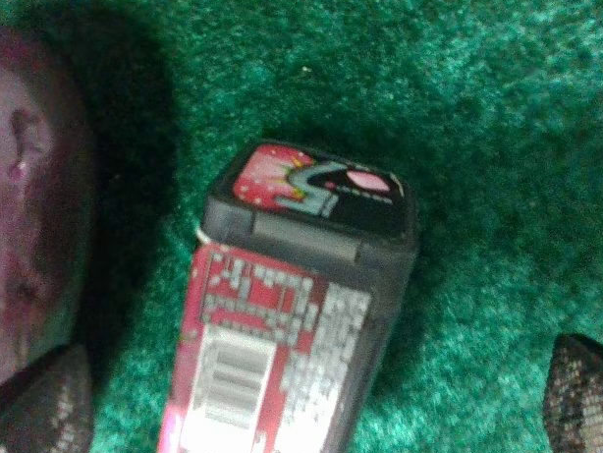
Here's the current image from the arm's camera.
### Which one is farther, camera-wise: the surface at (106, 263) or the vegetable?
The surface at (106, 263)

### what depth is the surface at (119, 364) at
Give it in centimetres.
Approximately 17.5cm

